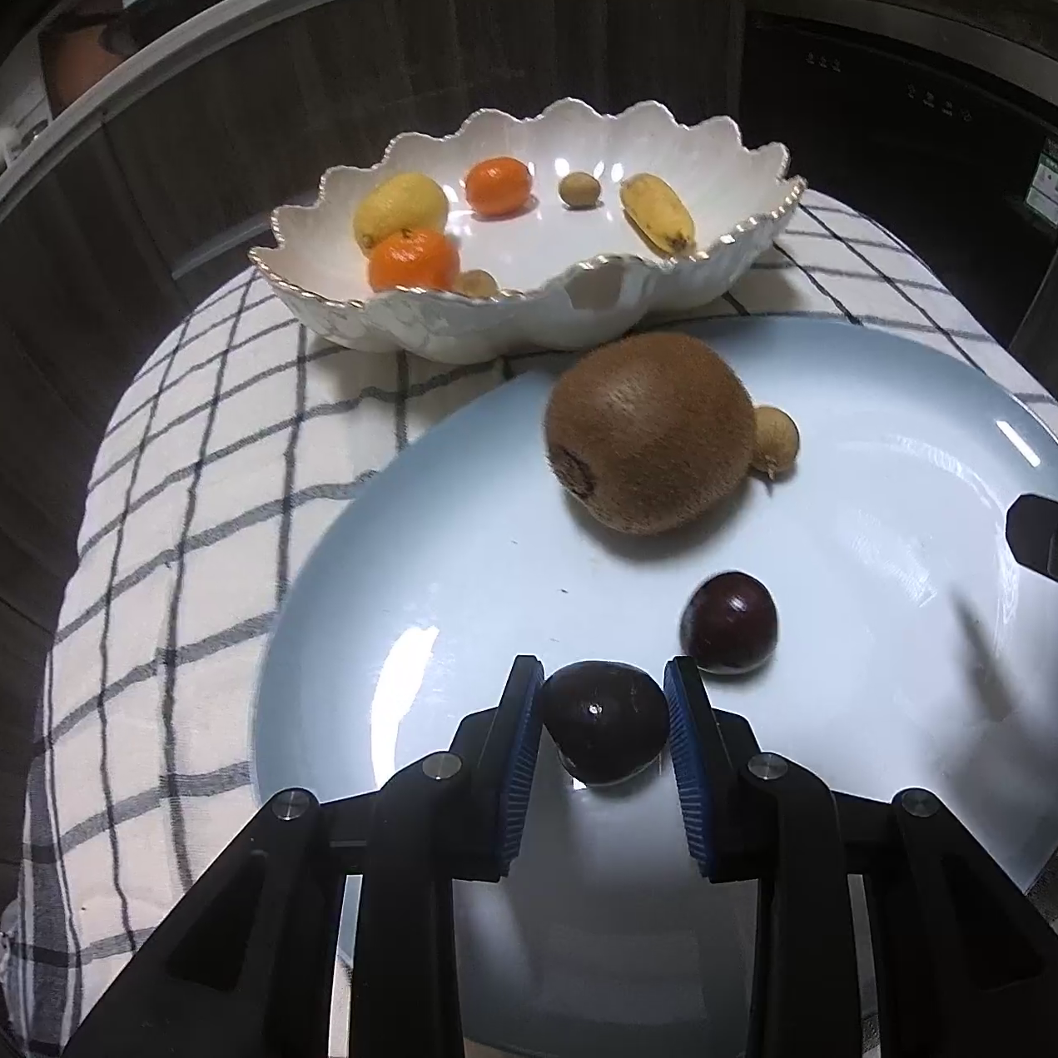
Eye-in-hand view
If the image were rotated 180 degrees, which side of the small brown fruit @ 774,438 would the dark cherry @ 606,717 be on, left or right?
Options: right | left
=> right
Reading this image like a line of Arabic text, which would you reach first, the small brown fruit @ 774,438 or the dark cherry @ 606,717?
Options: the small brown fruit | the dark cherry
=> the small brown fruit
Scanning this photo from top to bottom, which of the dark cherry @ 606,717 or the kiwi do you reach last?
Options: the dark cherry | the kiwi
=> the dark cherry
